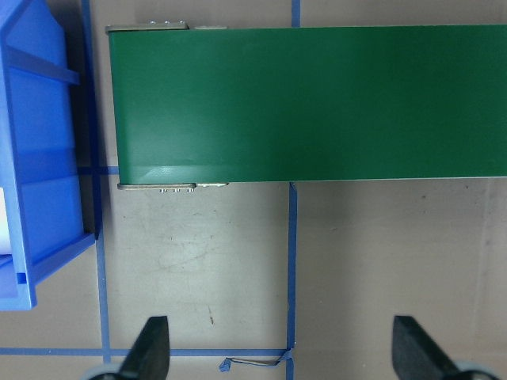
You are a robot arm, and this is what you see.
Lining my fingers up with the blue bin at x=43, y=235 takes a sideways move of 8.8 inches to the left.
In the pointing direction, the distance still to close between the jaws and the blue bin at x=43, y=235 is 7.9 inches.
